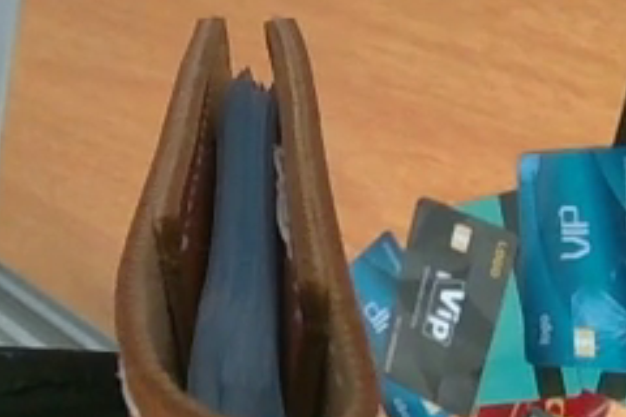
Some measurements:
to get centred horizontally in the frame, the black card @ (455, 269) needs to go left.
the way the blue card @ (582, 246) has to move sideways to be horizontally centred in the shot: left.
